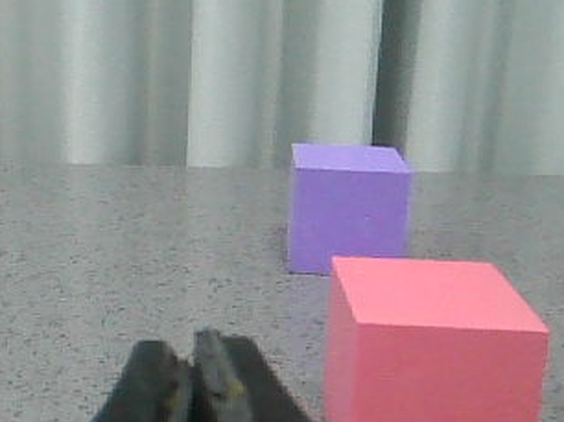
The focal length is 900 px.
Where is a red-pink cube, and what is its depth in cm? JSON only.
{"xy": [435, 345], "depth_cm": 28.4}
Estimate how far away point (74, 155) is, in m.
0.719
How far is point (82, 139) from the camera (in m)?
0.712
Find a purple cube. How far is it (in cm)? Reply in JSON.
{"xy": [349, 188], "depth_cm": 47.8}
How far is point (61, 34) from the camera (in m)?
0.701
